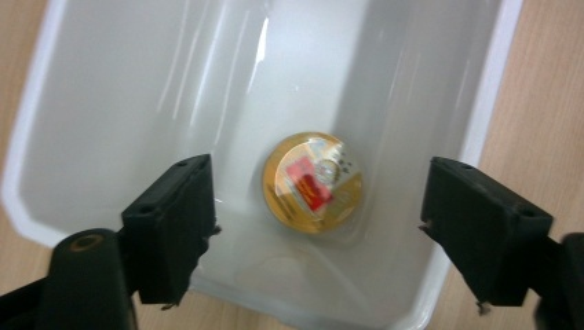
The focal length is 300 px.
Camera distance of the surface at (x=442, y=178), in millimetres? 92
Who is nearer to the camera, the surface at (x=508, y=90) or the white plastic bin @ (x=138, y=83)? white plastic bin @ (x=138, y=83)
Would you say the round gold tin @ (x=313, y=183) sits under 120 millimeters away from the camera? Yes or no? No
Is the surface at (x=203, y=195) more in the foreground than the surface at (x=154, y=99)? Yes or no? Yes
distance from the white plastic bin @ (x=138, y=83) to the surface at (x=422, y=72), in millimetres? 206
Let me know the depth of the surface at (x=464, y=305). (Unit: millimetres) 228
